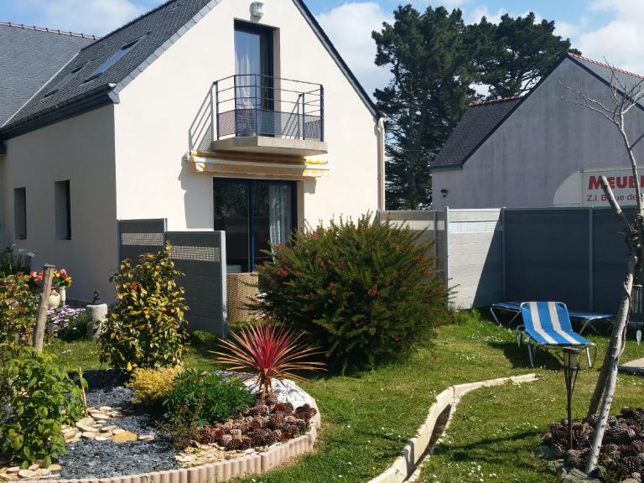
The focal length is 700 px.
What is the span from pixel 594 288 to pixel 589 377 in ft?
15.7

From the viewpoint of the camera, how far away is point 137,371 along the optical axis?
24.4 ft

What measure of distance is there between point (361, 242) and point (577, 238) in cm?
629

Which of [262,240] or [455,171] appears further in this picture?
[455,171]

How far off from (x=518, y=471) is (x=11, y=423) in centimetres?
413

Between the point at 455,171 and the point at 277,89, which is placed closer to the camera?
the point at 277,89

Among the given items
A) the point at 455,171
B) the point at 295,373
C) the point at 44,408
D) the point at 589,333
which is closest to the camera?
the point at 44,408

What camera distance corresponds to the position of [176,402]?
21.4ft

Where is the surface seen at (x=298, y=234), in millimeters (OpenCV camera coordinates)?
(-350, -108, 10597)

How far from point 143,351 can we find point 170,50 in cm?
863

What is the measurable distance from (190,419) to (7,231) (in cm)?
1383

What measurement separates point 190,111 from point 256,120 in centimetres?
140

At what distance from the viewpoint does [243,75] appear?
49.0ft

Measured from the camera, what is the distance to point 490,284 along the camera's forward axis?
15.3 metres

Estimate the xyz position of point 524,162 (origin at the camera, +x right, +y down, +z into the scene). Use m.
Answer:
(7.27, -2.85, 25.32)

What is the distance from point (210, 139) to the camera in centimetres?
1514

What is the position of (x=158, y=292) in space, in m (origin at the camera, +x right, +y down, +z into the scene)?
(-1.85, 0.57, 7.88)

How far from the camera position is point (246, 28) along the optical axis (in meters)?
16.3

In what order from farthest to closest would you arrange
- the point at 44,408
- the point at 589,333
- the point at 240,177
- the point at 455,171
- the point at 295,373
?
the point at 455,171 > the point at 240,177 > the point at 589,333 > the point at 295,373 > the point at 44,408

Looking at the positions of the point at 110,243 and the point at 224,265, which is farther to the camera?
the point at 110,243

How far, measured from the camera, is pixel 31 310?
9488 millimetres

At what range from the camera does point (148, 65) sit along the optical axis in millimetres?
14169

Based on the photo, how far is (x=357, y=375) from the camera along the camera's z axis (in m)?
9.58
